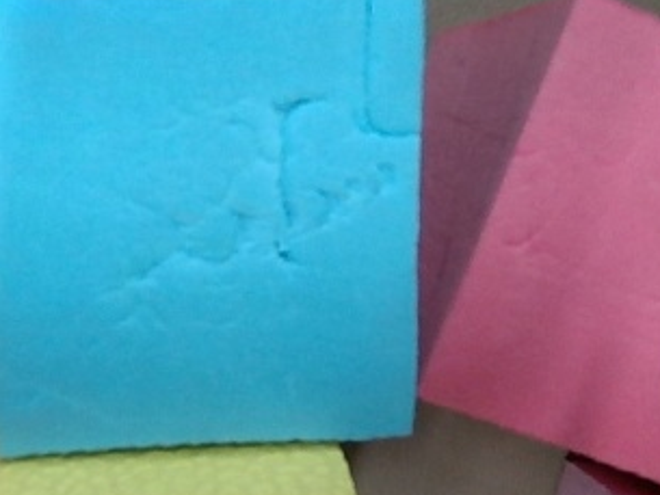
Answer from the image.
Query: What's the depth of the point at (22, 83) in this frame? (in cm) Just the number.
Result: 8.8
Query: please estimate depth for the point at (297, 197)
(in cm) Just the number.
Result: 9.6
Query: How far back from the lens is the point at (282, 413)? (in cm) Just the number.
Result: 10.2
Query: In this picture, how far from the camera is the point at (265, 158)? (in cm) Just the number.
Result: 9.4
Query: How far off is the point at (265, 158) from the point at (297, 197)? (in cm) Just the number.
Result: 0.6
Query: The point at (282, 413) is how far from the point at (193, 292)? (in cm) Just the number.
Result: 1.9
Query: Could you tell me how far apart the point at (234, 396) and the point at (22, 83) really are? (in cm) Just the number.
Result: 4.4
